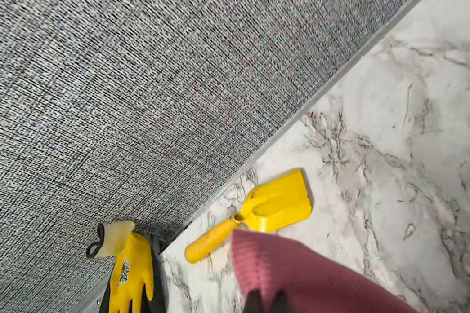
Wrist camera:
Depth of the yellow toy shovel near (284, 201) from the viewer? 0.371 metres
